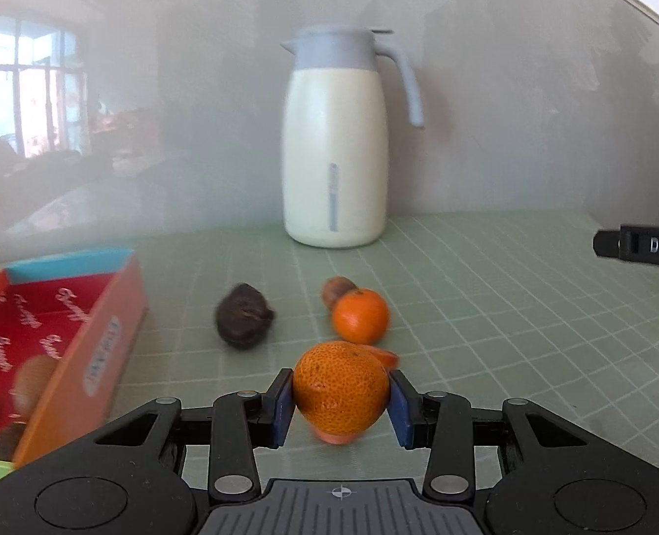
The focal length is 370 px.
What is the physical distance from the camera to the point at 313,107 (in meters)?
0.376

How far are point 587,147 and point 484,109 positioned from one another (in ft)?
0.869

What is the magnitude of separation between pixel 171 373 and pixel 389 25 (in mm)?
514

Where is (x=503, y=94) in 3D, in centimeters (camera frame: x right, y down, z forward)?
(28.3, -29.1, 51.2)

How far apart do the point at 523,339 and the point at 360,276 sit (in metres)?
0.171

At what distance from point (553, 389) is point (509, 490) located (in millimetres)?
203

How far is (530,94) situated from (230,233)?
1.771 ft

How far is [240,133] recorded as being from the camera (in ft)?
1.578

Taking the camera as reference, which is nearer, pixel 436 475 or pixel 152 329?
pixel 436 475

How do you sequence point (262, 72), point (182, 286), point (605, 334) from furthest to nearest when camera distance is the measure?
point (262, 72), point (182, 286), point (605, 334)

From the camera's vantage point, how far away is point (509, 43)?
0.476 meters

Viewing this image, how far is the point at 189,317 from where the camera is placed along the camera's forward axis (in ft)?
0.998

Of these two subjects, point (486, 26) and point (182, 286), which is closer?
point (182, 286)

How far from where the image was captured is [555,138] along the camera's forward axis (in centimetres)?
55.6

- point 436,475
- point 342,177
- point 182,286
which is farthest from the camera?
point 342,177

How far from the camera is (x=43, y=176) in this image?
1.432 ft

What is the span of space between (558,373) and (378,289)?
7.05 inches

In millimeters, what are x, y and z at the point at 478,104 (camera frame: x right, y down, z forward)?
(234, -264, 514)

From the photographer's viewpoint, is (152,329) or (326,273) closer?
(152,329)

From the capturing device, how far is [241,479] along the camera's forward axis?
0.061m

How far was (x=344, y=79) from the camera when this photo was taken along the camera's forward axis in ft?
1.192

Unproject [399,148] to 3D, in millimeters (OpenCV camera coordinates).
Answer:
(103, -179, 524)

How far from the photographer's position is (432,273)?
373mm
